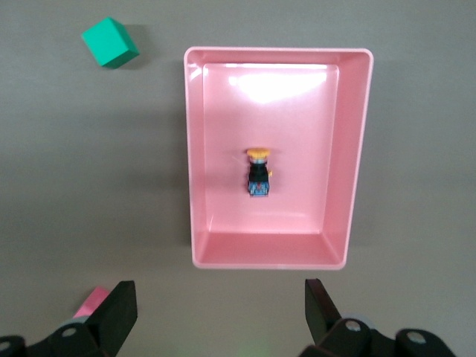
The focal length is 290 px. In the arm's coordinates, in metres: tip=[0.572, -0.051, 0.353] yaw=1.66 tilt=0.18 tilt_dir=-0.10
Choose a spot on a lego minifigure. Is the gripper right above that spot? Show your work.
Lego minifigure: pixel (259, 172)
Spot straight below the gripper: (238, 156)
Offset right in the picture ≈ 0.036 m
Offset up in the picture ≈ -0.023 m
Picture right, in the arm's axes = (cos(yaw), sin(yaw)) = (cos(1.66), sin(1.66)) = (-0.089, 0.996)
Picture up, in the arm's axes = (-sin(yaw), cos(yaw)) = (-0.996, -0.089)
Move = offset right × picture right + offset up × picture up = 0.036 × (-0.089, 0.996) + (-0.023) × (-0.996, -0.089) = (0.020, 0.038) m
Target = tip + move = (0.572, -0.051) + (0.020, 0.038) = (0.592, -0.013) m
Distance to move = √(0.020² + 0.038²) = 0.043 m
Lined up (within 0.02 m)? 0.043 ≥ 0.02, so no
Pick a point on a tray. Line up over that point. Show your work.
Tray: pixel (268, 258)
Spot straight below the gripper: (238, 156)
Offset right in the picture ≈ 0.050 m
Offset up in the picture ≈ -0.157 m
Picture right, in the arm's axes = (cos(yaw), sin(yaw)) = (cos(1.66), sin(1.66)) = (-0.089, 0.996)
Picture up, in the arm's axes = (-sin(yaw), cos(yaw)) = (-0.996, -0.089)
Move = offset right × picture right + offset up × picture up = 0.050 × (-0.089, 0.996) + (-0.157) × (-0.996, -0.089) = (0.152, 0.064) m
Target = tip + move = (0.572, -0.051) + (0.152, 0.064) = (0.724, 0.013) m
Distance to move = √(0.152² + 0.064²) = 0.165 m
Lined up before moving (within 0.02 m)? 0.165 ≥ 0.02, so no
